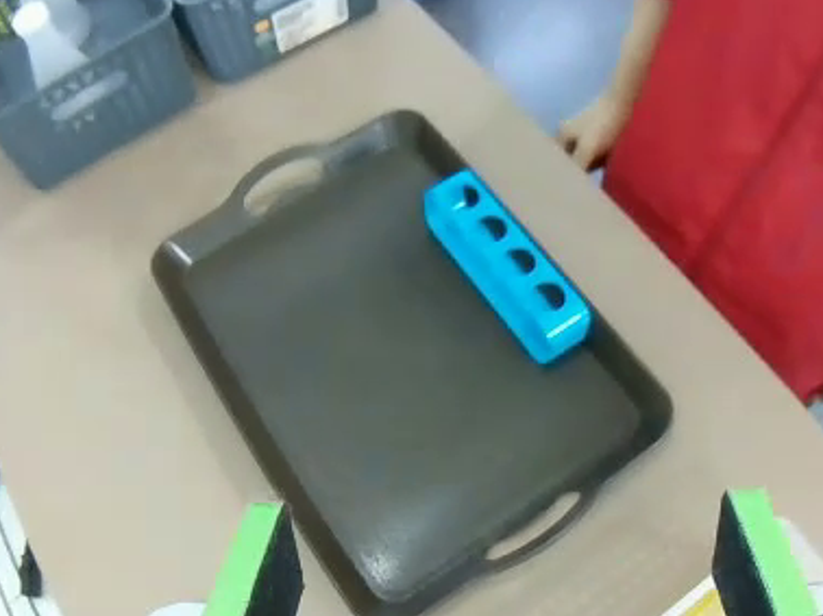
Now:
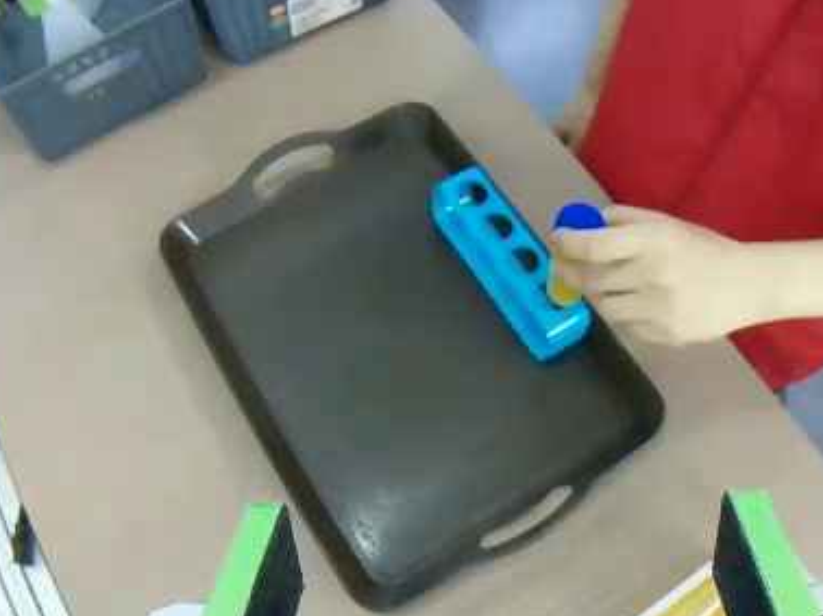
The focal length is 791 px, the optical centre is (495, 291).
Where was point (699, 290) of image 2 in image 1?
moved
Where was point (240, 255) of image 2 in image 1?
[233, 273]
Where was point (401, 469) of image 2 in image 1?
[403, 482]
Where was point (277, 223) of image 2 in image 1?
[270, 239]
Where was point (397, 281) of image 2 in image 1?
[392, 292]
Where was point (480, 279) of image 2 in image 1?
[476, 285]
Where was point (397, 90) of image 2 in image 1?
[386, 99]
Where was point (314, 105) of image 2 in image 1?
[304, 120]
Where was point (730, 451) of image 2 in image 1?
[743, 448]
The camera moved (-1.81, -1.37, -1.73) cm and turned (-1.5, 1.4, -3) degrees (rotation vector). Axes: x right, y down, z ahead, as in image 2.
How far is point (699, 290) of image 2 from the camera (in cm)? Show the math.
Same point in image 1: it moved, so can't triangulate
Estimated depth ≈ 48.7 cm
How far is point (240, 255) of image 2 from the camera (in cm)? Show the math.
Same point in image 1: (233, 273)
Lens distortion: too large to triangulate
Estimated depth ≈ 68.3 cm
